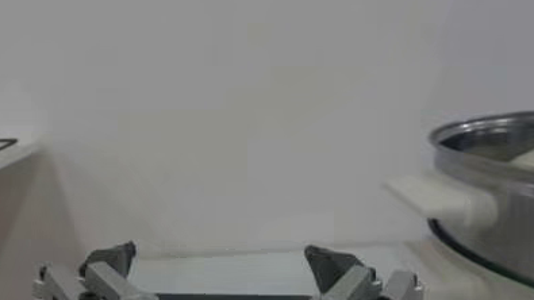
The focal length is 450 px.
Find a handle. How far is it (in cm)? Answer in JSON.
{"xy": [449, 202], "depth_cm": 30.3}
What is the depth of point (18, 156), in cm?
63.0
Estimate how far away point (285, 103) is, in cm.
66.1
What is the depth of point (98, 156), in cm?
69.9
